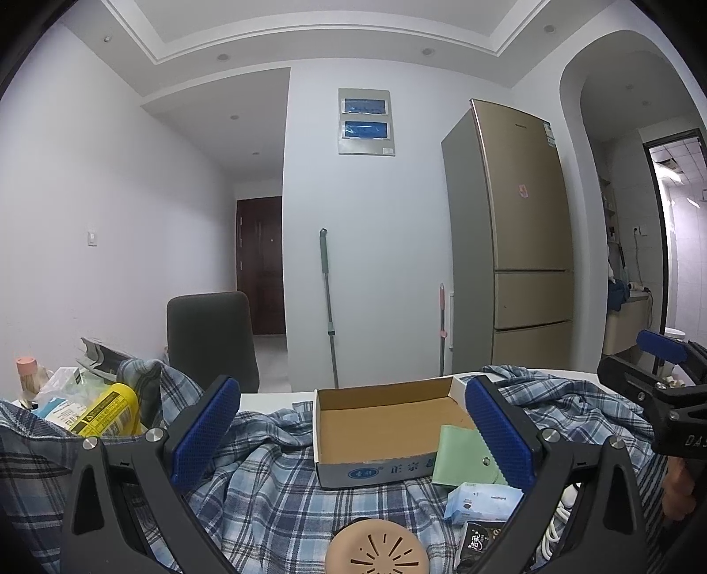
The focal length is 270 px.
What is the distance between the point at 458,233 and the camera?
1.368 metres

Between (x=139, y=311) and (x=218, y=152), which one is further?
(x=218, y=152)

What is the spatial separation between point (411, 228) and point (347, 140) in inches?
25.21

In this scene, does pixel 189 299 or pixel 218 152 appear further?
pixel 218 152

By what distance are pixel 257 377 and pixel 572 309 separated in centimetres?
160.5

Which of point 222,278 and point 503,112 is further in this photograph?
point 222,278

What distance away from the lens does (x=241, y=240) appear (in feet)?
12.971

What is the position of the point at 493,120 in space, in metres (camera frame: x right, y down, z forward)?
(0.646, -0.820, 0.930)

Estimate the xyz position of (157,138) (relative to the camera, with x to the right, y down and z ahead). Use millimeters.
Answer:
(-1713, -1397, 1606)

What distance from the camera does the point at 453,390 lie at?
1.399 feet

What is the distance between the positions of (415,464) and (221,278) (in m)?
3.719

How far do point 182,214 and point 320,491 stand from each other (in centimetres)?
288.1

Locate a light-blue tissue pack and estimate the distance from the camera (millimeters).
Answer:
[482, 508], 161 millimeters

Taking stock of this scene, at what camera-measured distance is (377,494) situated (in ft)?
0.750

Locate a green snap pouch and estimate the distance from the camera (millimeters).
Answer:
(460,459), 226 millimeters

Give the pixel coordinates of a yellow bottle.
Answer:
[106, 409]

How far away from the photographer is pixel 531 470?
57 millimetres

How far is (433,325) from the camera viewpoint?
59.65 inches

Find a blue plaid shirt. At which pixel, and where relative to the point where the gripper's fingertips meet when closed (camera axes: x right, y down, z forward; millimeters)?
(274, 481), offset (-84, 162, 102)

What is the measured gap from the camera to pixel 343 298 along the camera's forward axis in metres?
1.468

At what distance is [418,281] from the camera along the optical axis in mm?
1489

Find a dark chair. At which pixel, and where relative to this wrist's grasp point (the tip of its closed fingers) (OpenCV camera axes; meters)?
(212, 336), offset (-0.545, 0.114, 0.818)
